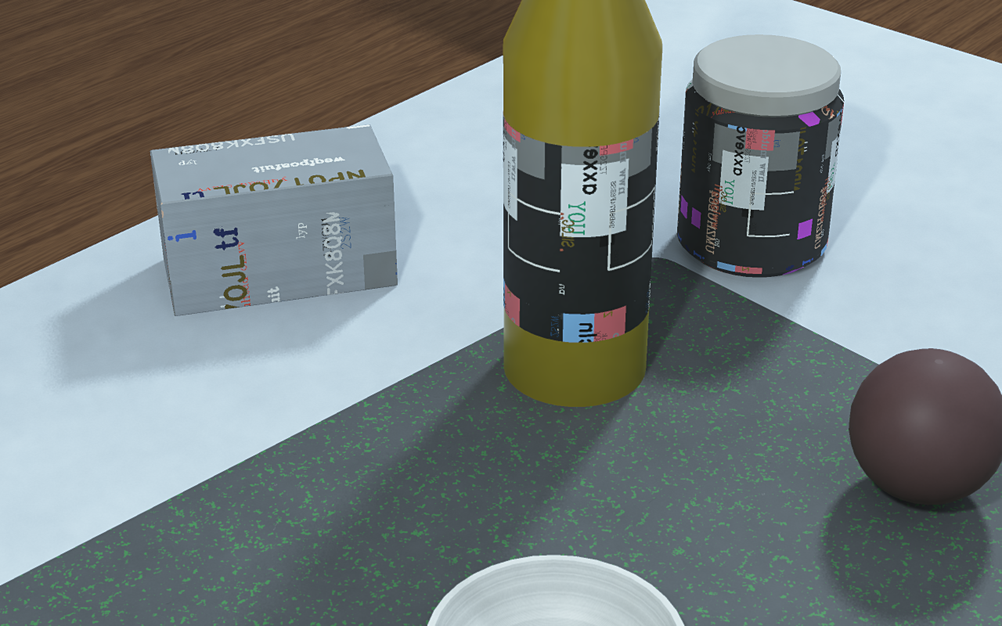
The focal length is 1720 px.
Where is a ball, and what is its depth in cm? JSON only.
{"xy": [928, 426], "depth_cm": 77.3}
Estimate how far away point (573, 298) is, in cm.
85.0
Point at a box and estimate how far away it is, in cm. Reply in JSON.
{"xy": [275, 218], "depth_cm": 94.3}
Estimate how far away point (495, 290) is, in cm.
98.2
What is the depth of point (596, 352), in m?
0.868
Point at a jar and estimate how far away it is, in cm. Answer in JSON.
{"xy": [759, 155], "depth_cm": 94.5}
